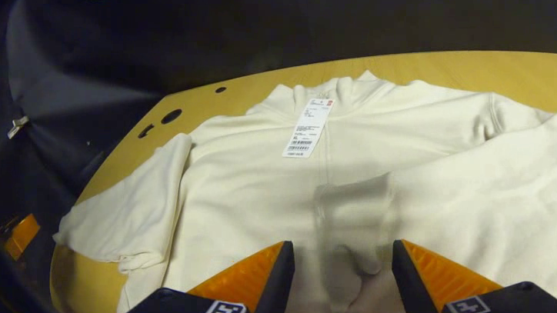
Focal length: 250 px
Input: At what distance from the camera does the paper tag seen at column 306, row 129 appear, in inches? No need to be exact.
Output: 12 in
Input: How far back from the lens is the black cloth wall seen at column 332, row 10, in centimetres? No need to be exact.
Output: 34 cm
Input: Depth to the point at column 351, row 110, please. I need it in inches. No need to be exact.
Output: 12 in
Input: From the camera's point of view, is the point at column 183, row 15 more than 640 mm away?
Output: No
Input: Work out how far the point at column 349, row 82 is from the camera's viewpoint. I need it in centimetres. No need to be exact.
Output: 33 cm
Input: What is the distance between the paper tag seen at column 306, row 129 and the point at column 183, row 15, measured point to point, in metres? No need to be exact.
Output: 0.37 m
